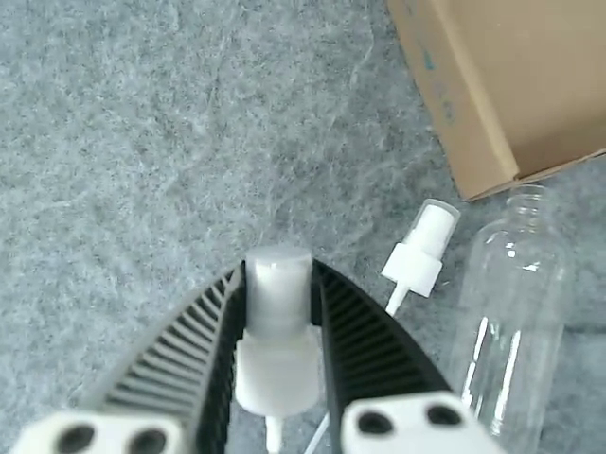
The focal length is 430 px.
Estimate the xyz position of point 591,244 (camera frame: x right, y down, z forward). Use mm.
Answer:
(128, 6, 190)

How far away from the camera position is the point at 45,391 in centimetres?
20.8

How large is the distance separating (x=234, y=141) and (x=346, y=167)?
0.057m

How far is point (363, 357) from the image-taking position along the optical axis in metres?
0.094

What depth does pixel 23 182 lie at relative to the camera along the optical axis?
0.723ft

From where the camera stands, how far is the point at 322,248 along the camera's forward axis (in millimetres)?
203

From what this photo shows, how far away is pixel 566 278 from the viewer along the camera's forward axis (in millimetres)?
189

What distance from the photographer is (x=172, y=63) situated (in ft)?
0.719

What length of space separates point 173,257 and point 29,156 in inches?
3.71

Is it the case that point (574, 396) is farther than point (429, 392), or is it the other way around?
point (574, 396)

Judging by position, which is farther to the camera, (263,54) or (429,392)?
(263,54)

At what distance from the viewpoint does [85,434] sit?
73 millimetres

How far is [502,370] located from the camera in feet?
0.620

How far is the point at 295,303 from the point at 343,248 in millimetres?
79

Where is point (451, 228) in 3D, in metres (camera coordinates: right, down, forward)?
(0.067, -0.001, 0.193)

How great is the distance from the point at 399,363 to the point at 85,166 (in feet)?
0.631

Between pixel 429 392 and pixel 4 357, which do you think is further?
pixel 4 357
